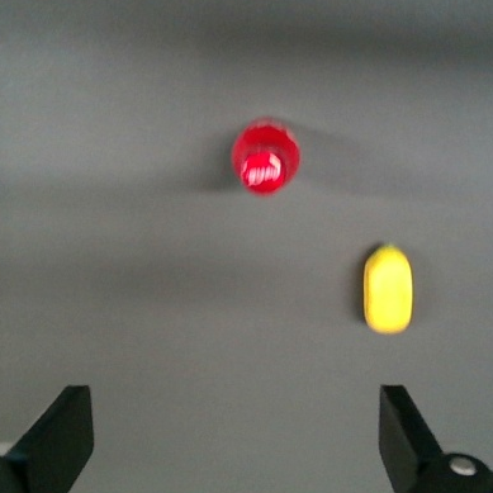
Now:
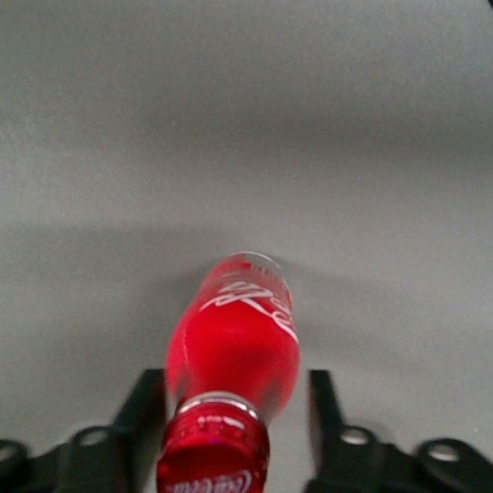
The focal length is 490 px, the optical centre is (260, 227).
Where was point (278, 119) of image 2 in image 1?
[289, 29]
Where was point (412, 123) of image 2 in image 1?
[375, 32]
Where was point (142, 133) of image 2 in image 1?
[202, 38]
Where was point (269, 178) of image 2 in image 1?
[283, 68]
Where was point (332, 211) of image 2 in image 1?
[323, 89]
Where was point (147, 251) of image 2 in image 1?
[206, 115]
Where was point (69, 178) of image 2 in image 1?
[155, 67]
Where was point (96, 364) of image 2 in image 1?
[173, 188]
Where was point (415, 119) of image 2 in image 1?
[377, 29]
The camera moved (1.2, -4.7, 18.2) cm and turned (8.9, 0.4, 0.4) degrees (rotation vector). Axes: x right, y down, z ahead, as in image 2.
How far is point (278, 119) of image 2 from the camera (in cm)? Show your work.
Match in image 1: (289, 29)
Lens distortion: small
Without the rotation = (289, 29) rotated by (-8.9, -0.4, -0.4) degrees = (283, 113)
Shift in y = 113 − 119 = -6 px, too small to triangulate
Depth ≈ 28.5 cm
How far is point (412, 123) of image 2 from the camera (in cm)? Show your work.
Match in image 1: (375, 32)
Lens distortion: small
Without the rotation = (375, 32) rotated by (-8.9, -0.4, -0.4) degrees = (365, 115)
Shift in x = 365 − 412 = -47 px
Pixels from centre = 365 − 260 = 105 px
Depth = (focal length × move right − pixels from centre × move ahead) ÷ shift = (490 × 1.2 − 105 × 18.2) ÷ (-47) = (588 − 1911) ÷ (-47) = -1323 ÷ (-47) = 28.1 cm
